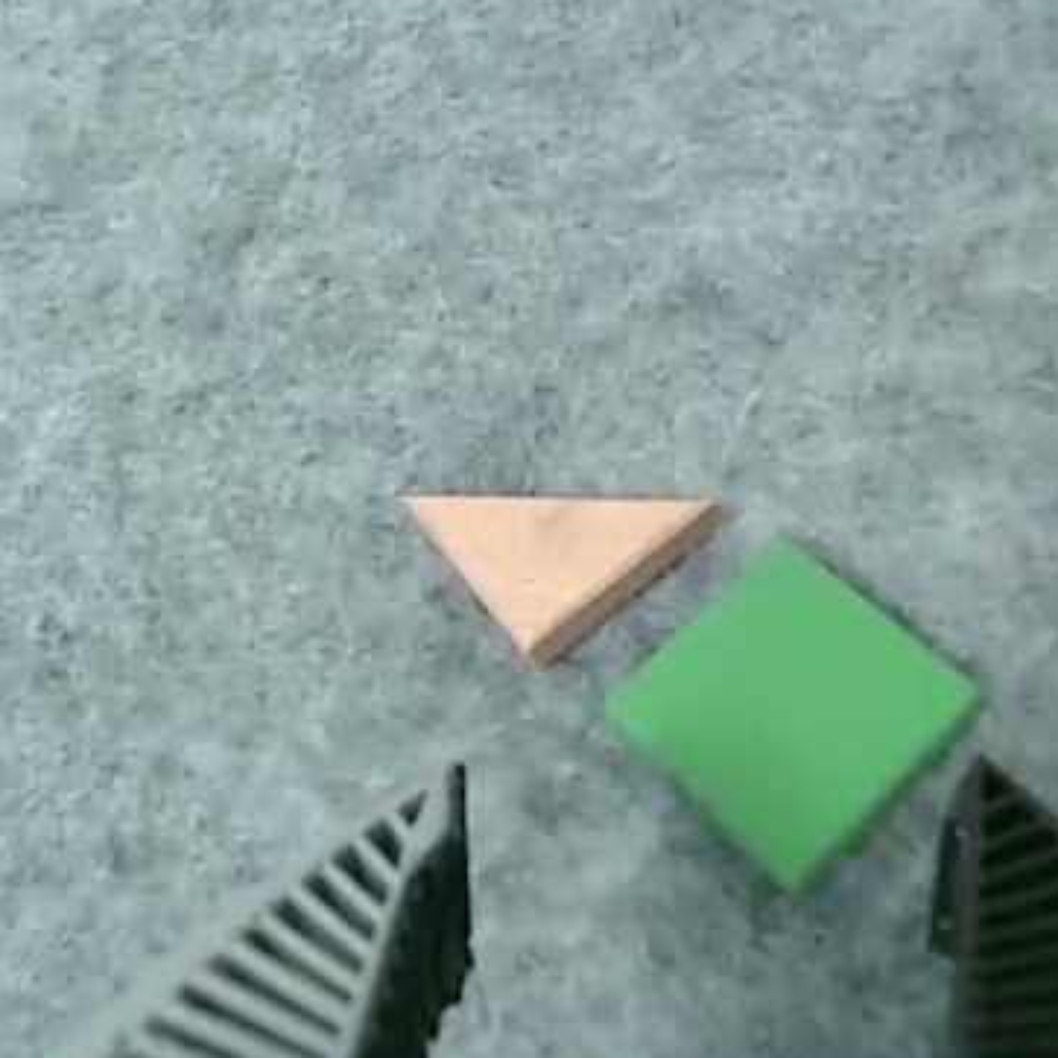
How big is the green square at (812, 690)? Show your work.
Real size ~ 3.4 cm
Edges: (698, 805), (888, 615)
Size in the image = sqrt((888 - 698)**2 + (805 - 615)**2) = 269 px
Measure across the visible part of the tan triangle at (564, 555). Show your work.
Real size ~ 2.3 cm
Edges: (563, 653), (565, 498)
Size in the image = sqrt((565 - 563)**2 + (653 - 498)**2) = 155 px
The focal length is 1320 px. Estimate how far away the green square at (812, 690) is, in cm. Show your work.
Depth = focal length * real size / size in the image = 1320 * 3.4 / 269 = 16.7 cm
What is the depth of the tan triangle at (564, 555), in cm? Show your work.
Depth = focal length * real size / size in the image = 1320 * 2.3 / 155 = 19.6 cm
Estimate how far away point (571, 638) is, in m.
0.186
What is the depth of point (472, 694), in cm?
18.9
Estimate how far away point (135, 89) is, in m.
0.260
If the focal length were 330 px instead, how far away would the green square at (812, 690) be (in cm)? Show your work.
Depth = focal length * real size / size in the image = 330 * 3.4 / 269 = 4.2 cm
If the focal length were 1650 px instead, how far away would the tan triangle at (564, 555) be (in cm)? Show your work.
Depth = focal length * real size / size in the image = 1650 * 2.3 / 155 = 24.5 cm
